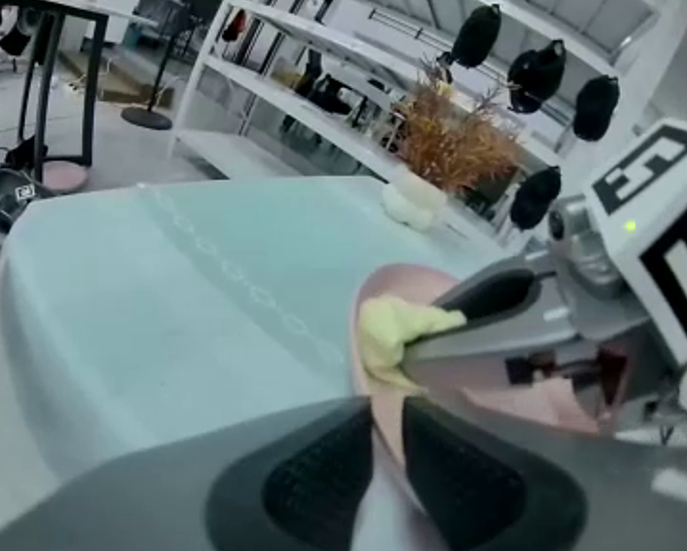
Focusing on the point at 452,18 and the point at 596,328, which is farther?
the point at 452,18

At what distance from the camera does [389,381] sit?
16.9cm

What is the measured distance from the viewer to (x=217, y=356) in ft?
0.455

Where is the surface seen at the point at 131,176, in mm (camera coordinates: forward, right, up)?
(1335, -1151, 499)

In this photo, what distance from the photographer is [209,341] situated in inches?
5.62

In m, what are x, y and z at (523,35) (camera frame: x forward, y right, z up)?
(0.815, 0.723, 0.999)

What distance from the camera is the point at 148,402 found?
0.347 feet

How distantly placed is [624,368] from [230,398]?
18.4cm

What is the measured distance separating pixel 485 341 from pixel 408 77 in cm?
118.3

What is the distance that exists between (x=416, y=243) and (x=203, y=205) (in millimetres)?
290

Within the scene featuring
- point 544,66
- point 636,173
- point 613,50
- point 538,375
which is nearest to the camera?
point 636,173

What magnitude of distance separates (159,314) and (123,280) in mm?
30

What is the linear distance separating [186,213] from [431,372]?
20.5cm

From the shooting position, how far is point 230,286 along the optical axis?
0.588 ft

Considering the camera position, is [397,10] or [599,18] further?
[397,10]

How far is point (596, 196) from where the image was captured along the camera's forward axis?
0.101m

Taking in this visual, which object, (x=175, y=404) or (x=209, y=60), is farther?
(x=209, y=60)

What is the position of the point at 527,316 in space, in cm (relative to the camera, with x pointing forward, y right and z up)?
(12.0, 8.7, -2.1)

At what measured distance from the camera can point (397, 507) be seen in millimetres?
113

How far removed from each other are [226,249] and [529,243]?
1178mm

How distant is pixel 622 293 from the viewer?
0.092 m

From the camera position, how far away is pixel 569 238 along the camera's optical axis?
11.4 cm

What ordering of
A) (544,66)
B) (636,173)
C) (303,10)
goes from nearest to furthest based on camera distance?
1. (636,173)
2. (544,66)
3. (303,10)
